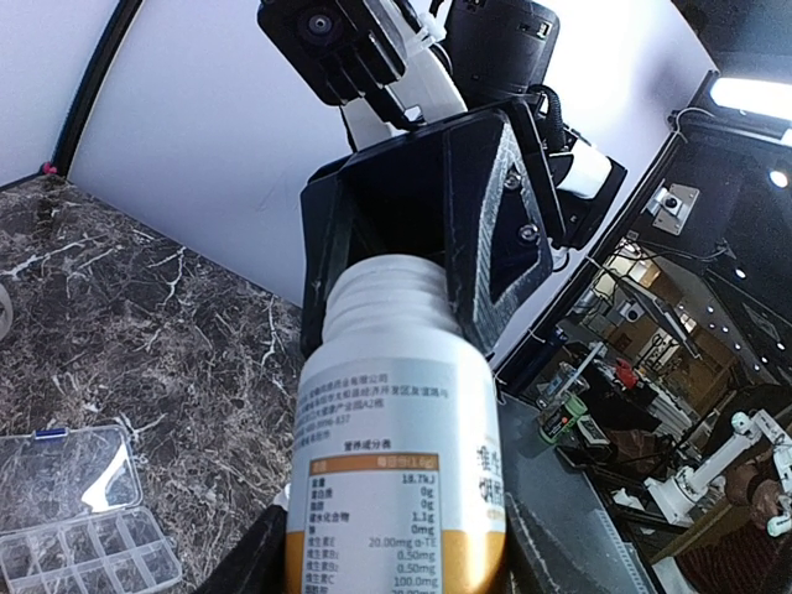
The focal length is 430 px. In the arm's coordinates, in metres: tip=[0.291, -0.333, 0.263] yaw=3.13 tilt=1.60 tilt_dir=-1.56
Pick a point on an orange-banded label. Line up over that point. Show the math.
Orange-banded label: pixel (396, 422)
Spot straight below the gripper: (395, 524)
Offset right in the image ≈ -0.020 m
Offset up in the image ≈ -0.004 m
Image right, in the arm's axes = (cos(yaw), sin(yaw)) = (cos(3.13), sin(3.13)) = (-1.000, 0.012)
Image up, in the arm's axes = (-sin(yaw), cos(yaw)) = (-0.012, -1.000)
Move = offset right × image right + offset up × image up = -0.020 × (-1.000, 0.012) + (-0.004) × (-0.012, -1.000) = (0.020, 0.004) m
Target = tip + move = (0.291, -0.333) + (0.020, 0.004) = (0.311, -0.329) m
Distance to move = √(0.020² + 0.004²) = 0.02040 m
Lined up to begin with (within 0.02 m)? 0.02040 ≥ 0.02, so no
